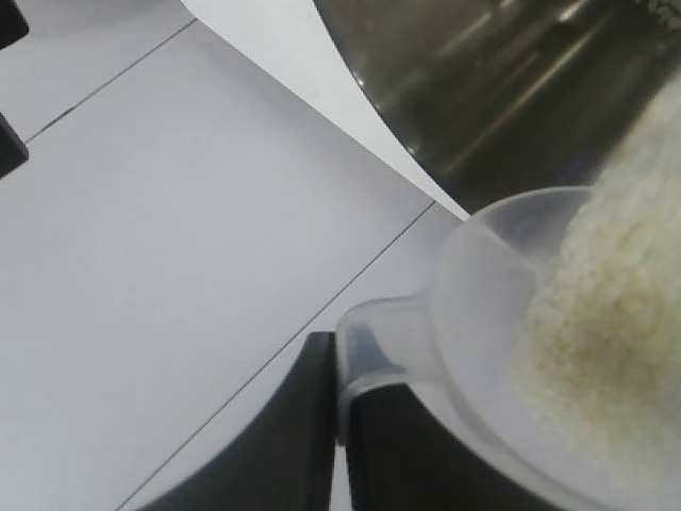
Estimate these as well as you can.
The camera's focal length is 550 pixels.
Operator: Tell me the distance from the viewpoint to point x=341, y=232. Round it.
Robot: 53 centimeters
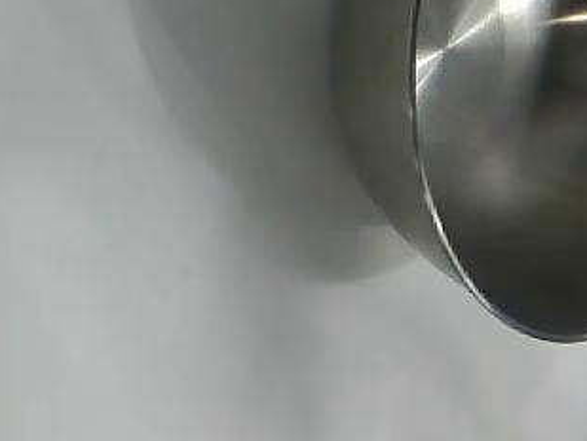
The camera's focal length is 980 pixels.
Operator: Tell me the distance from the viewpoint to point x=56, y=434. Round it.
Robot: 36 centimeters
